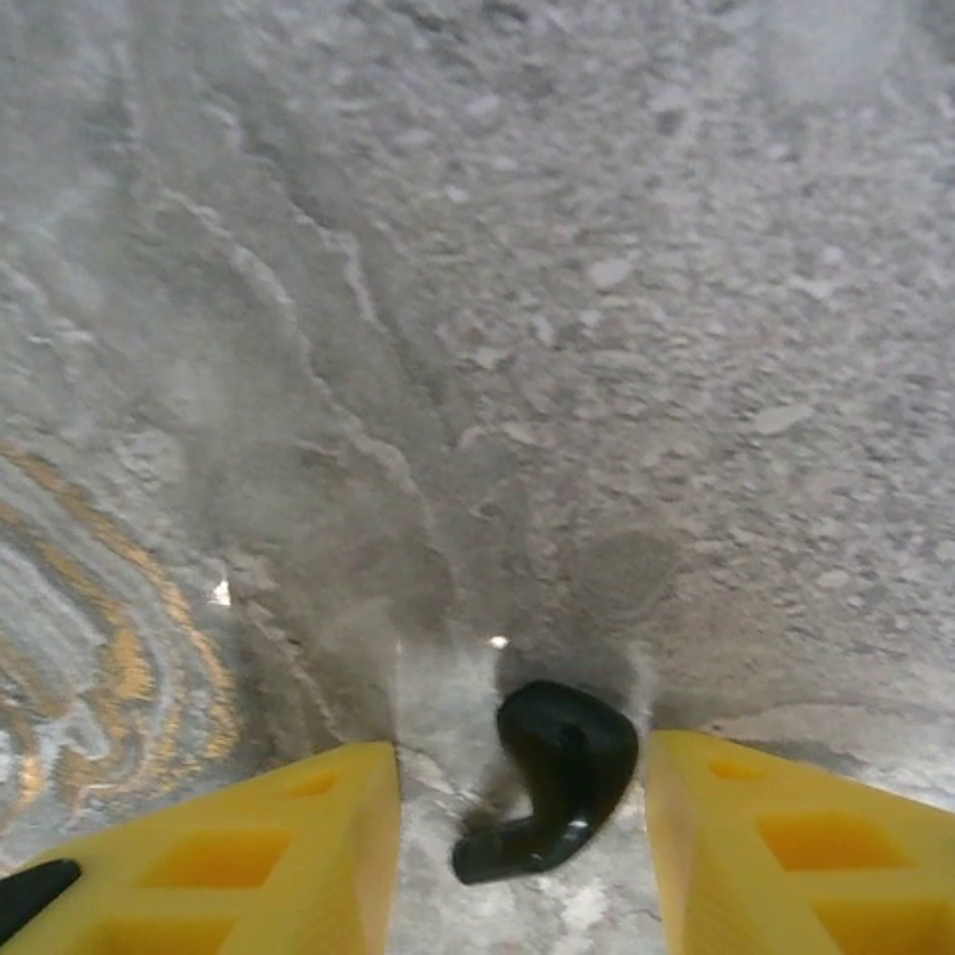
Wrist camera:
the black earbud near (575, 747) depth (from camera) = 8.7 centimeters
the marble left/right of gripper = left
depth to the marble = 7.5 centimeters
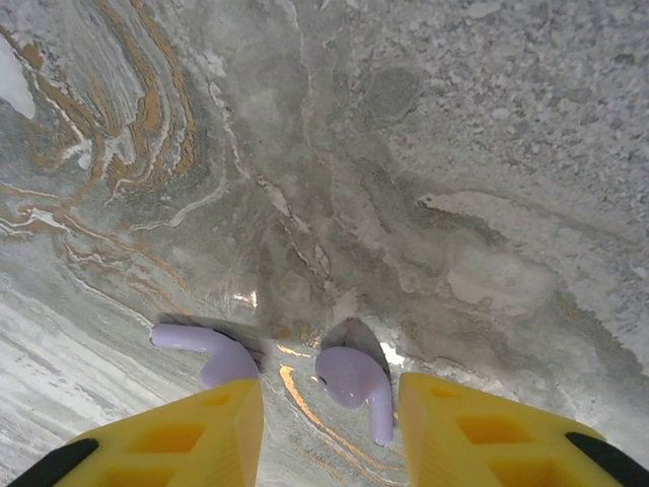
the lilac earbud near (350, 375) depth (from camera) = 10.3 centimeters
